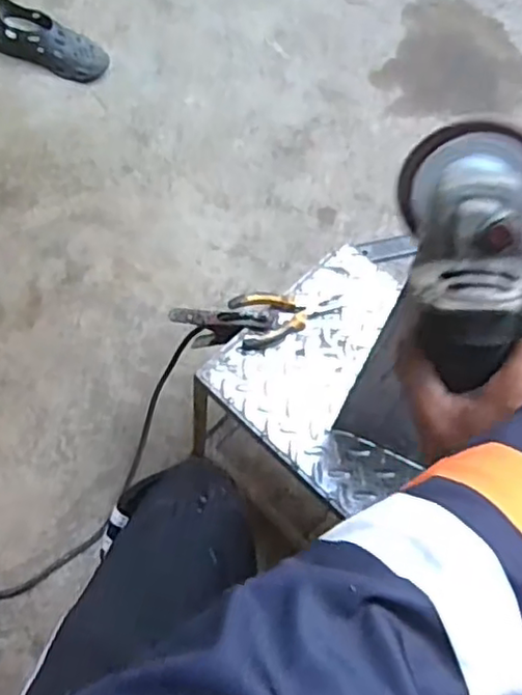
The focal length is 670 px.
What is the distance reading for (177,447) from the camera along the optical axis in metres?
1.144

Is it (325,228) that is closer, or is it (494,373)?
(494,373)

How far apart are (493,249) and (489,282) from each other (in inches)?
0.75

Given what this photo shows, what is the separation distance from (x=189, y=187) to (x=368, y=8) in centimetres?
76.5

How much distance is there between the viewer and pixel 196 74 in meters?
1.534

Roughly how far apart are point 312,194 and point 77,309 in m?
0.537

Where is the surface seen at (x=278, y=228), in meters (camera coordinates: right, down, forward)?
(0.035, -0.242, 1.350)

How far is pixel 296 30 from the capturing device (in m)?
1.646

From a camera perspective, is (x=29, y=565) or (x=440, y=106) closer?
(x=29, y=565)

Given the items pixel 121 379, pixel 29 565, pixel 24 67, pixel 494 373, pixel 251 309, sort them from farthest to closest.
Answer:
pixel 24 67, pixel 121 379, pixel 29 565, pixel 251 309, pixel 494 373

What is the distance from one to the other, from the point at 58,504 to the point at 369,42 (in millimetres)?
1297

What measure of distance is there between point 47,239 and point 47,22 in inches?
22.14

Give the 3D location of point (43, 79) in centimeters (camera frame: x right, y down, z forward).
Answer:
(-48.8, -60.1, 145.3)

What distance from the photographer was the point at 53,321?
3.930ft

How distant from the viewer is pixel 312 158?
142.8cm

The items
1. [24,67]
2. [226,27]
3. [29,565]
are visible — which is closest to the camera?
[29,565]

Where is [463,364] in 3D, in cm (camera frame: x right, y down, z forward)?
(11.8, 0.9, 40.0)

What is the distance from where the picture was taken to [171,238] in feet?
4.278

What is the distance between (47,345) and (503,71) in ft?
4.191

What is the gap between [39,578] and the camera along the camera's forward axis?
40.16 inches

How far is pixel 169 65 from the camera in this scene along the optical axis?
155.2 centimetres

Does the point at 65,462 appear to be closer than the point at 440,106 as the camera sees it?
Yes

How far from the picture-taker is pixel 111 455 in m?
1.102
